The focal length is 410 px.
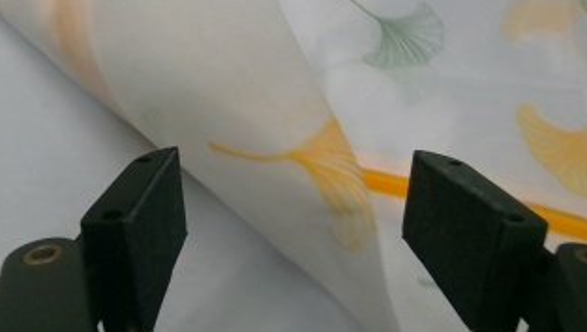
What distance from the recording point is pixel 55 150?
171 millimetres

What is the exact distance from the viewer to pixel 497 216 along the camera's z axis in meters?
0.078

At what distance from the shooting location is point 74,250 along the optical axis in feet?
0.234

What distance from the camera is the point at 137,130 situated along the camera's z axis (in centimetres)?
17.6

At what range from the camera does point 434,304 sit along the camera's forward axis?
151 mm

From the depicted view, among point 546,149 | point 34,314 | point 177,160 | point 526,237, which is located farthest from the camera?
point 546,149

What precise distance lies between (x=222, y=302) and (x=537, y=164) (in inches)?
5.74

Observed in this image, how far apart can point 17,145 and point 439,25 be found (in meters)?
0.211

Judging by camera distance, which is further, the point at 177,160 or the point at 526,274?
the point at 177,160

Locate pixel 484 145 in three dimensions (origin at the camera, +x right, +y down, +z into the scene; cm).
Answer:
(8.4, -0.9, 18.5)

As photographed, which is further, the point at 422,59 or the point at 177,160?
the point at 422,59

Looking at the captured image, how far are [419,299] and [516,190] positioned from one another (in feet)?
0.216

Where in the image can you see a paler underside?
[180,68]

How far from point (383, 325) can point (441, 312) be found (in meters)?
0.023

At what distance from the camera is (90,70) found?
0.178 meters

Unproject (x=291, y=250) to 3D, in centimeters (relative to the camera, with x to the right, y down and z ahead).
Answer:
(-0.1, 3.3, 15.6)

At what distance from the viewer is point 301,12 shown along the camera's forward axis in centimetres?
21.6

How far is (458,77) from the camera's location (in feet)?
0.667
